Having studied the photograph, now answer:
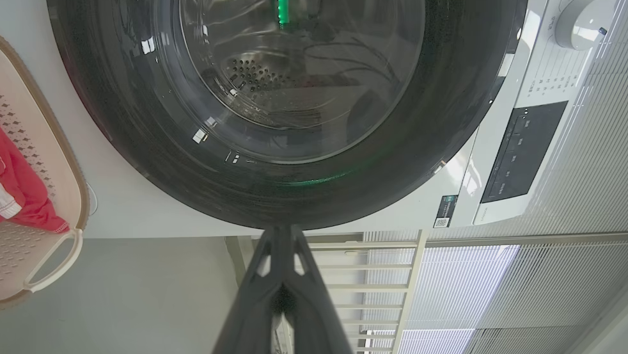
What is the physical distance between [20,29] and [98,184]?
0.705ft

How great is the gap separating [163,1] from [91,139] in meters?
0.207

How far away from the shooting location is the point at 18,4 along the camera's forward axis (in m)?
0.335

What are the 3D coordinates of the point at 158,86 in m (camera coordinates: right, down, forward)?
(-0.196, -0.115, 0.388)

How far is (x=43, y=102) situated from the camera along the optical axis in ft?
1.236

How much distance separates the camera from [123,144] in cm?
38.6

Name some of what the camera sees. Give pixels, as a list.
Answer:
- cream basket (57, 170)

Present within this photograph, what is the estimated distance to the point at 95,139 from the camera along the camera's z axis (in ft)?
1.352

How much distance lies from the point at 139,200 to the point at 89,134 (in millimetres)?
116

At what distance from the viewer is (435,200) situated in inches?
20.35

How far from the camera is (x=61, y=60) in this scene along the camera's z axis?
0.365 meters

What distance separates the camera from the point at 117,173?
17.23 inches

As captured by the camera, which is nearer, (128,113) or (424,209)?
(128,113)

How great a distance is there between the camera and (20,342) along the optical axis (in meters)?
0.482

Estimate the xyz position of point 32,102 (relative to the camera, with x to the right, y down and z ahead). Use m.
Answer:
(-0.363, -0.099, 0.371)

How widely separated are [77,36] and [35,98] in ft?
0.360
